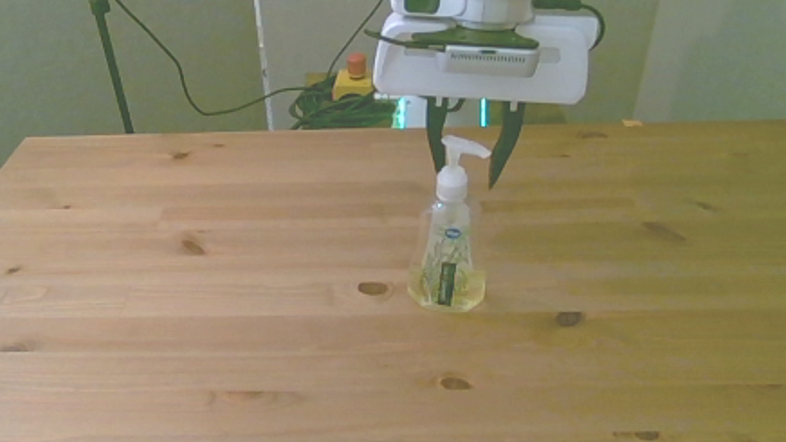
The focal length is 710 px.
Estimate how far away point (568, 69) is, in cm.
64.4
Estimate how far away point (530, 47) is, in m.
0.64
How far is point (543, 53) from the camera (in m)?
0.64
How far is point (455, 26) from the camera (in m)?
0.64
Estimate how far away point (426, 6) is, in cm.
61.9
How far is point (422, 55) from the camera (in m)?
0.65
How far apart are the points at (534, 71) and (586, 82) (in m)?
0.05
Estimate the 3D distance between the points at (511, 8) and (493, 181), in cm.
18.1
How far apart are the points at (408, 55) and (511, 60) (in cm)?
9.3
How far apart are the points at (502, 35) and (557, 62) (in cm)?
6.0
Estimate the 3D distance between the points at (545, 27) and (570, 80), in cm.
5.5
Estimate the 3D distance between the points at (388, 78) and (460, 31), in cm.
7.9
